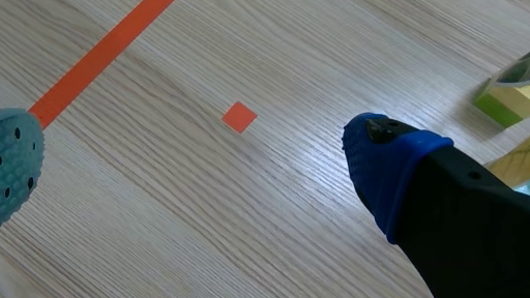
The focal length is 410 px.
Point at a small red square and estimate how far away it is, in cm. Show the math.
Position in the image: (240, 118)
Endpoints: (228, 109), (248, 125)
Span in the image = √((248 − 228)² + (125 − 109)²) = 26 px
Actual span ≈ 2.0 cm
Depth = focal length × actual span / span in the image = 410 × 2.0 / 26 = 31.5 cm
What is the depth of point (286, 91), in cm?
33.0
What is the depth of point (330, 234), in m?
0.290
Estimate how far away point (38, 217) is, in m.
0.275
